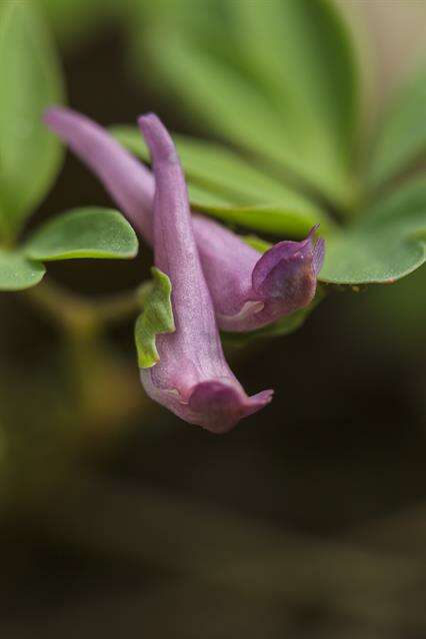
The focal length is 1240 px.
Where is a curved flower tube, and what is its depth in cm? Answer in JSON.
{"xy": [193, 309], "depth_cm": 7.7}
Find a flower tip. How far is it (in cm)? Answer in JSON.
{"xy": [224, 404], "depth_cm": 7.1}
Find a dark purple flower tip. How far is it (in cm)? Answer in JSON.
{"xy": [289, 273], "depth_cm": 7.4}
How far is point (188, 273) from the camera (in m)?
0.08
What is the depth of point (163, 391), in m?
0.07
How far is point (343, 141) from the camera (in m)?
0.12
